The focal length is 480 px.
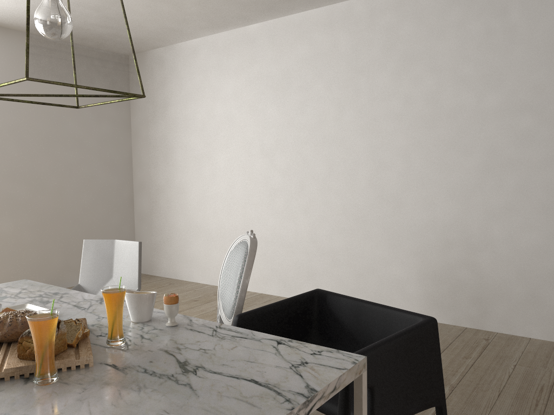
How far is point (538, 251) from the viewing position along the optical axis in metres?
2.99

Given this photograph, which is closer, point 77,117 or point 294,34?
point 294,34

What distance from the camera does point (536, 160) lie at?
117 inches

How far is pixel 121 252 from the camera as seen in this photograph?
2462 mm

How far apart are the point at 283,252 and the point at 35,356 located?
3.09 metres

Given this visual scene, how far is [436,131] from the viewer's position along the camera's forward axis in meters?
3.31

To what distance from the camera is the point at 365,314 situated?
176 centimetres

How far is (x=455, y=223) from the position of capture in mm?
3279

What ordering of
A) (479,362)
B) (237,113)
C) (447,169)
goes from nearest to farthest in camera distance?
(479,362) → (447,169) → (237,113)

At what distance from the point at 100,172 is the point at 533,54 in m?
3.98

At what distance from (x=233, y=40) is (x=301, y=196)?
1.56m

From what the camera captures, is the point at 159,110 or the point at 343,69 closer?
the point at 343,69

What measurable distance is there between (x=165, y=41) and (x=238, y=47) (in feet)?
2.78

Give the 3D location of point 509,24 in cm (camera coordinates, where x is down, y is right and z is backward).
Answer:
(-115, 146, -300)

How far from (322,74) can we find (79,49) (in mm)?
2914

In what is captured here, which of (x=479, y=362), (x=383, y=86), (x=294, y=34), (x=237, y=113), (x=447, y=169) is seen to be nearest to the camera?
(x=479, y=362)

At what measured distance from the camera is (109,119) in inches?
197

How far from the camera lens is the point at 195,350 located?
1320mm

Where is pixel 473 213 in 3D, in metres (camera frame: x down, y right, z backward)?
(0.04, 1.31, -3.20)

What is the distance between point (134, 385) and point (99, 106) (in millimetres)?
4333

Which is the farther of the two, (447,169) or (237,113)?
(237,113)

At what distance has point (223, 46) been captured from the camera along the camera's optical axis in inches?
173

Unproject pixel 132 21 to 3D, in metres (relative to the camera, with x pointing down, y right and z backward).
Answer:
(-1.57, -1.22, -4.05)
